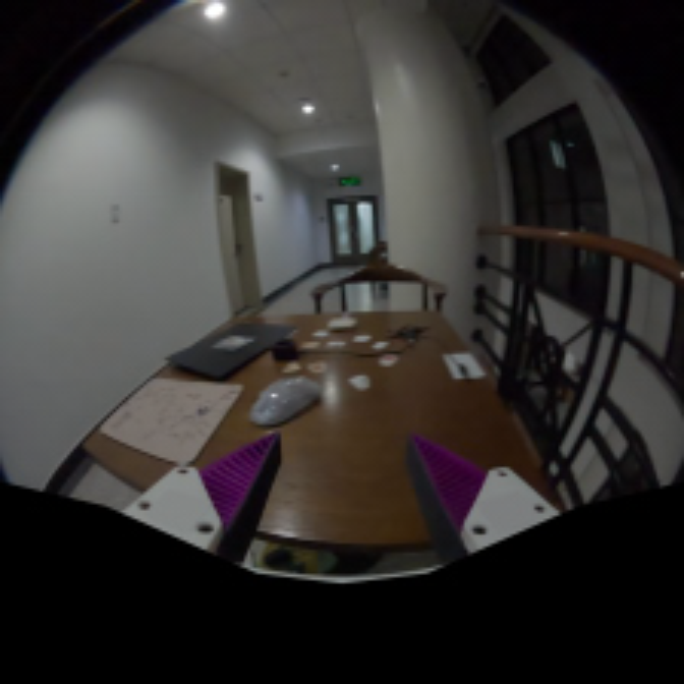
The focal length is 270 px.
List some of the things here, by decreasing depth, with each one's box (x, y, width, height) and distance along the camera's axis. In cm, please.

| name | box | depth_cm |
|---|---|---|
| wooden chair | [311, 263, 135, 52] | 145.0 |
| black laptop | [168, 324, 128, 58] | 60.3 |
| small black box | [272, 339, 27, 21] | 56.5 |
| white card | [443, 354, 43, 25] | 49.5 |
| white card | [348, 376, 21, 15] | 46.7 |
| clear plastic bag | [250, 376, 71, 52] | 39.4 |

